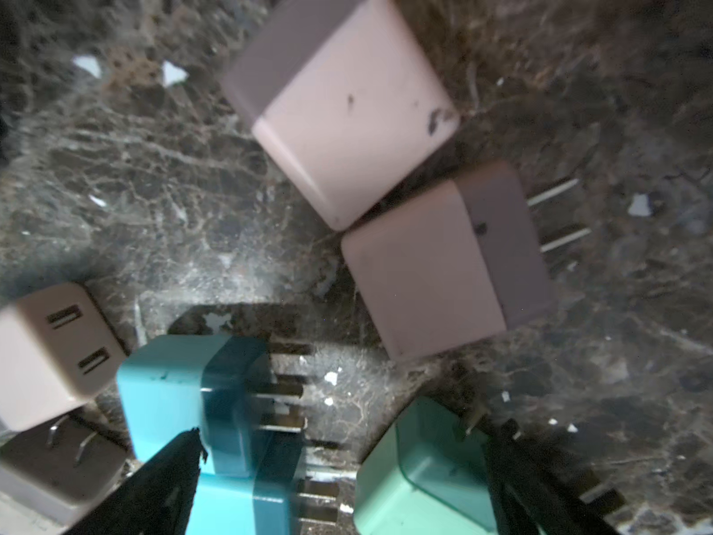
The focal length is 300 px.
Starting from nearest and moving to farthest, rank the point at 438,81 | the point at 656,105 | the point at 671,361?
the point at 438,81
the point at 656,105
the point at 671,361

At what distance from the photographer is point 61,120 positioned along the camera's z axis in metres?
0.096

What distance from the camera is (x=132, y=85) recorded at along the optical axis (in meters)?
0.092

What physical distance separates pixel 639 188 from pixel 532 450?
95 millimetres

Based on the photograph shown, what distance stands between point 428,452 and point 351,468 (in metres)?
0.049

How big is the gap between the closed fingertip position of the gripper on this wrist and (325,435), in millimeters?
36

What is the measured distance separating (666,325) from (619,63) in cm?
7.9

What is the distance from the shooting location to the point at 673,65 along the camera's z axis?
0.087 metres

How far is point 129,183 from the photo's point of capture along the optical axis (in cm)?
10.1

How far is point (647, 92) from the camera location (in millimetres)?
89

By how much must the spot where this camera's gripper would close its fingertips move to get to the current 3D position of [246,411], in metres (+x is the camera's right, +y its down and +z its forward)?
(-0.031, -0.008, 0.001)

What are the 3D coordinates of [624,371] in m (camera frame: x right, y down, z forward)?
(0.095, 0.034, 0.112)

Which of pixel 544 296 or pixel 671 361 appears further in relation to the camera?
pixel 671 361

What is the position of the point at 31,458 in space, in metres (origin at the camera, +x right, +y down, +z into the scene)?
(-0.129, 0.070, 0.110)

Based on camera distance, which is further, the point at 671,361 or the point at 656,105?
the point at 671,361

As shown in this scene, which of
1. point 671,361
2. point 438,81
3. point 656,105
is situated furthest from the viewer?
point 671,361

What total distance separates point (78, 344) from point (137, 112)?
7.9 cm

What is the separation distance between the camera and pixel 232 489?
0.333 ft

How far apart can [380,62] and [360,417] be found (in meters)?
0.114

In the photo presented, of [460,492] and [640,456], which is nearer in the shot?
[460,492]

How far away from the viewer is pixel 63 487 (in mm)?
110

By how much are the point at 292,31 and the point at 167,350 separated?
0.097m

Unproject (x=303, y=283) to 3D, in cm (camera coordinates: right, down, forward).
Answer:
(-2.0, 0.5, 10.8)

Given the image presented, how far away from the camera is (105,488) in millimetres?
121

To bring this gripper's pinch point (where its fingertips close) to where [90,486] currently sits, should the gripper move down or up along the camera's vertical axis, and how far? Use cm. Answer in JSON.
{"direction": "down", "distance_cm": 3.2}

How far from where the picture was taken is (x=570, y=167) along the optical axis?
3.72 inches

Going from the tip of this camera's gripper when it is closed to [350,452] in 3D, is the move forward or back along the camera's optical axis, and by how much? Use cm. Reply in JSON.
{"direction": "forward", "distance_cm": 3.3}
